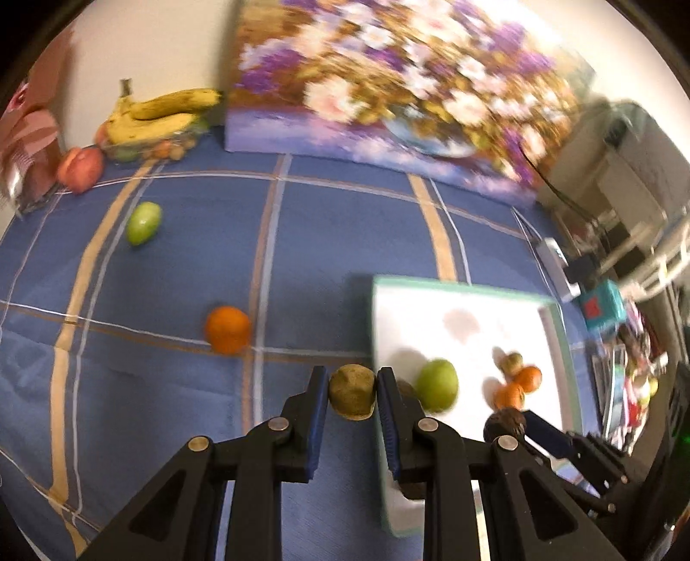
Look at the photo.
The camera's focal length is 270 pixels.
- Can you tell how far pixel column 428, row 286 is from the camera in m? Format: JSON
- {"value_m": 0.256}
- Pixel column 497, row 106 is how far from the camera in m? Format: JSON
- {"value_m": 0.280}
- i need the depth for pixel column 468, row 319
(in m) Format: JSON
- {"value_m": 0.276}
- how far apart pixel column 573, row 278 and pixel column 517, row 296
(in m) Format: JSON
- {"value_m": 0.183}
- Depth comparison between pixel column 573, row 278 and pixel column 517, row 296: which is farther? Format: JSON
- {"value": "pixel column 573, row 278"}
